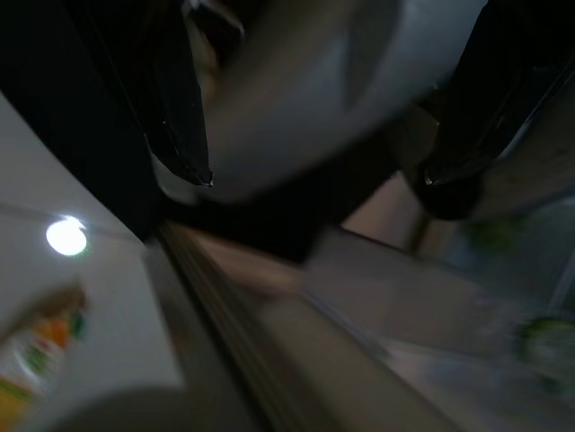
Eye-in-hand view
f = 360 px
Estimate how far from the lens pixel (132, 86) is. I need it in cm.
approximately 7.1 cm
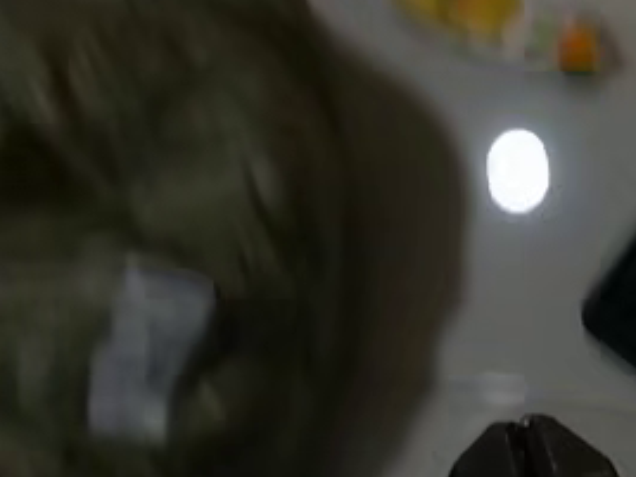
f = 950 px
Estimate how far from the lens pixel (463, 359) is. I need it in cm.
approximately 102.8 cm
